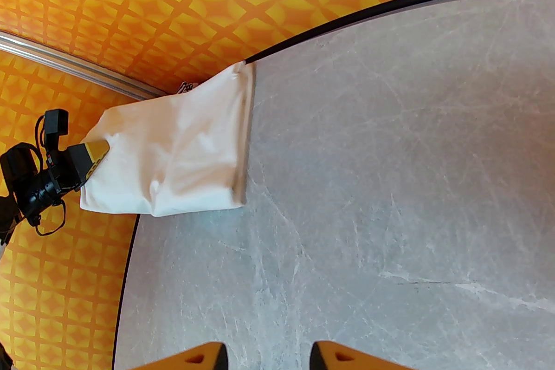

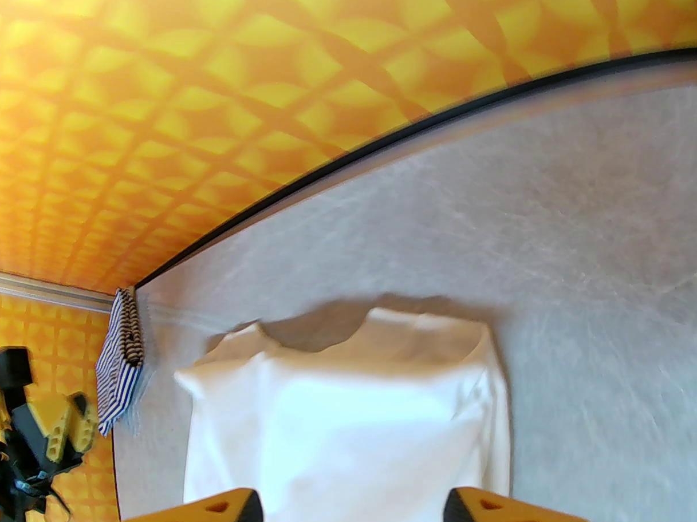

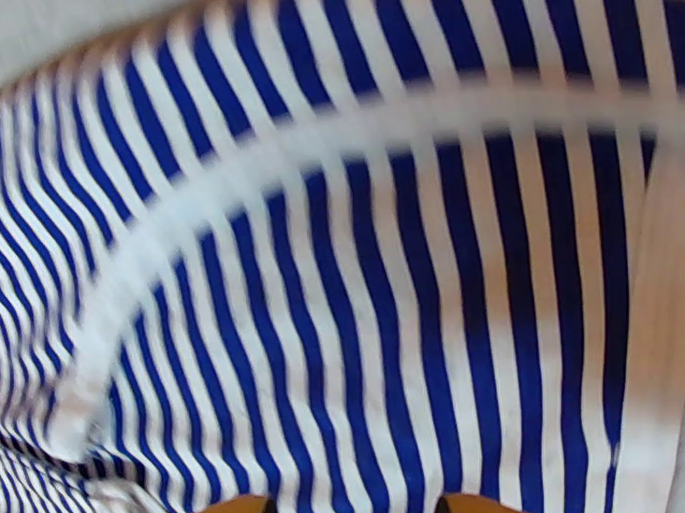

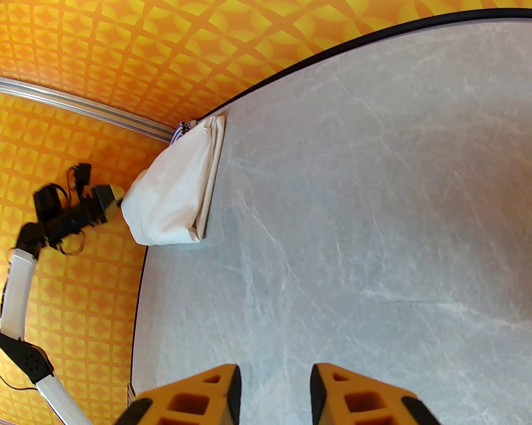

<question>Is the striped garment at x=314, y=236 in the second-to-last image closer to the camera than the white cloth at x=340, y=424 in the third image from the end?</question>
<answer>yes</answer>
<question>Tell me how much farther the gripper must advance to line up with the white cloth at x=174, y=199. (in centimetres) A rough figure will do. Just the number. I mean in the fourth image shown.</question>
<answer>34</answer>
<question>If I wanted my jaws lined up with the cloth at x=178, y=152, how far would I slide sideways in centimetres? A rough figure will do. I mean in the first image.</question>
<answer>left 12</answer>
